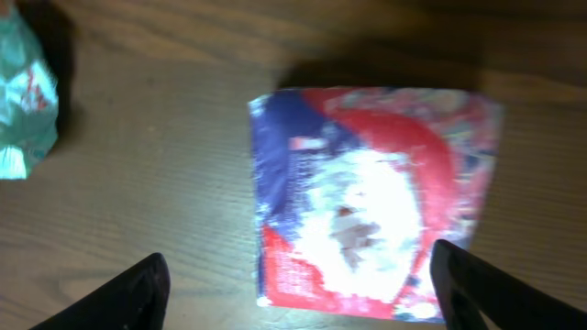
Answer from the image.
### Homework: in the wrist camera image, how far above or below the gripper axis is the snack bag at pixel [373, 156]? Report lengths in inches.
Up: 0.6 inches

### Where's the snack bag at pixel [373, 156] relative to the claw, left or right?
Right

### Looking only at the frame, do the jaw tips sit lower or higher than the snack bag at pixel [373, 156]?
Lower

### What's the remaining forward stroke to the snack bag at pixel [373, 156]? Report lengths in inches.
2.2 inches

